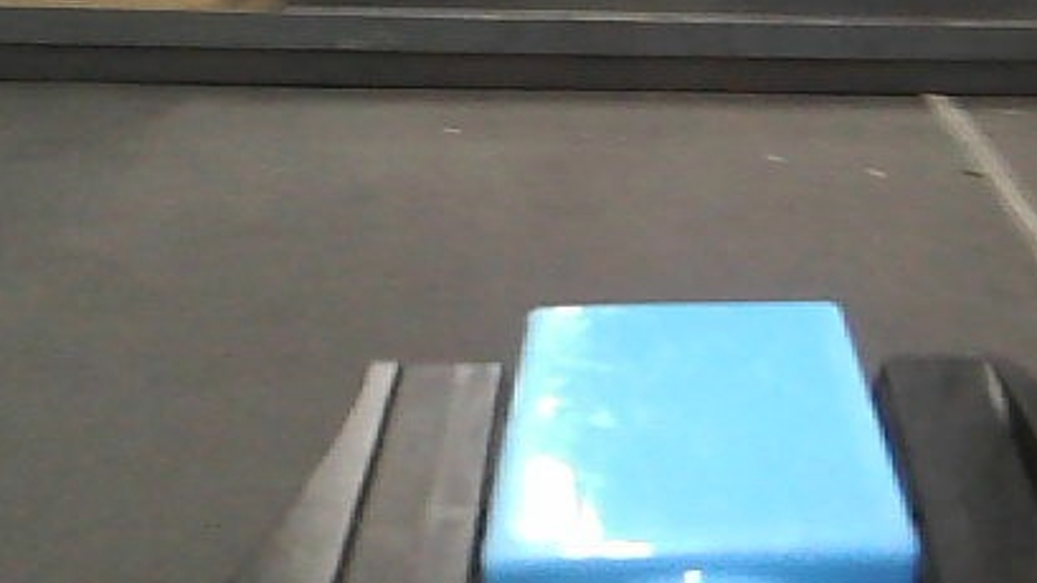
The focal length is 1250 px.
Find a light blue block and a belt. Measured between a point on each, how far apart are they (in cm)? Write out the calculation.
Light blue block: at (693, 434), depth: about 9.5 cm
Belt: at (183, 259), depth: about 89.4 cm
Difference in the image plane: about 36.5 cm
Depth difference = 89.4 - 9.5 = 79.9 cm
Straight-line distance = sqrt(difference in the image plane^2 + depth difference^2) = sqrt(36.5^2 + 79.9^2) = 87.8 cm
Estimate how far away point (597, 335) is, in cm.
10.9
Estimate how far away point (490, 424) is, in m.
0.10
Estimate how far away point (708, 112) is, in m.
1.21
